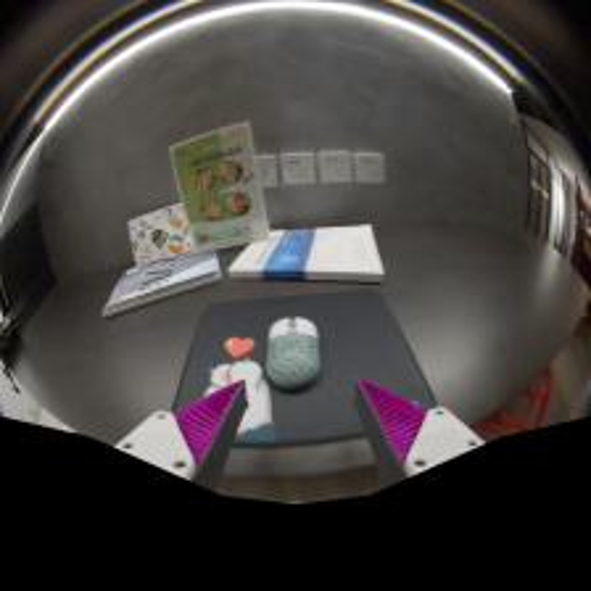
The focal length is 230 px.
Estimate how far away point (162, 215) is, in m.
0.559
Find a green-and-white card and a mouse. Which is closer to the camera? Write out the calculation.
Green-and-white card: at (217, 172), depth ~ 47.6 cm
Mouse: at (294, 362), depth ~ 23.8 cm
Compare the depths: 23.8 < 47.6
Closer: mouse
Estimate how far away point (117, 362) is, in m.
0.276
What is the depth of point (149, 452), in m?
0.059
